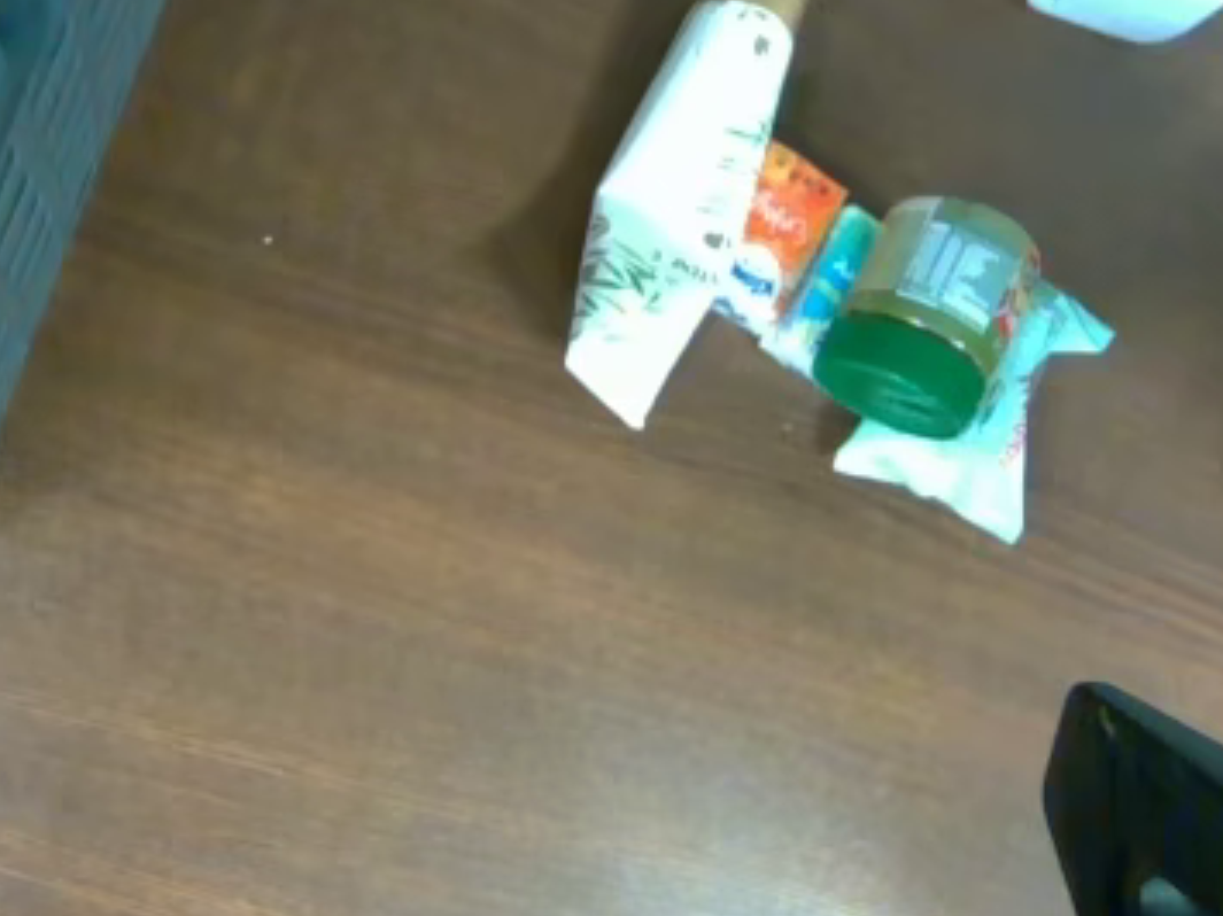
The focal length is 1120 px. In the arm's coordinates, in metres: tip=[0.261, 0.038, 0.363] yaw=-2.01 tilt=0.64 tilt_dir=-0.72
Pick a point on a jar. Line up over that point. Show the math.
Jar: pixel (928, 321)
Going straight down, the gripper lands at: (312, 580)
Error right in the image ≈ 0.228 m
Error up in the image ≈ 0.104 m
Image right, in the arm's axes = (cos(yaw), sin(yaw)) = (cos(-2.01), sin(-2.01)) = (-0.425, -0.905)
Image up, in the arm's axes = (-sin(yaw), cos(yaw)) = (0.905, -0.425)
Move = error right × image right + error up × image up = 0.228 × (-0.425, -0.905) + 0.104 × (0.905, -0.425) = (-0.003, -0.251) m
Goal = tip + move = (0.261, 0.038) + (-0.003, -0.251) = (0.258, -0.213) m
Distance to move = √((-0.003)² + (-0.251)²) = 0.251 m
Lined up already (within 0.02 m)? 0.251 ≥ 0.02, so no
